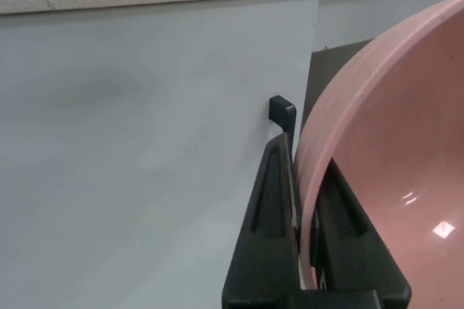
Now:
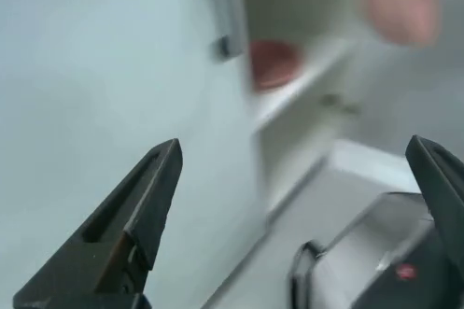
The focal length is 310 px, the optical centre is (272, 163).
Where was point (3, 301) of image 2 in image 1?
out of view
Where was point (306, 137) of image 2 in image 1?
hidden
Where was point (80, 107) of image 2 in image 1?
[114, 233]
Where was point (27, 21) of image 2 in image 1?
[92, 153]
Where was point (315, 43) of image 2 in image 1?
hidden
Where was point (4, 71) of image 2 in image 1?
[45, 200]
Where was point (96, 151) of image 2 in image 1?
[114, 275]
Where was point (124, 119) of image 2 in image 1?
[157, 244]
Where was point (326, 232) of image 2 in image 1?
out of view
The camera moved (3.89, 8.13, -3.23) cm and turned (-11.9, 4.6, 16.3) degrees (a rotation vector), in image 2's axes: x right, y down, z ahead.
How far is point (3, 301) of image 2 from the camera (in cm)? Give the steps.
Match in image 1: out of view, so can't triangulate
Estimated depth ≈ 26.4 cm
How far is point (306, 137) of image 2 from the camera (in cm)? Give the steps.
Match in image 1: hidden, so can't triangulate
Estimated depth ≈ 90.5 cm
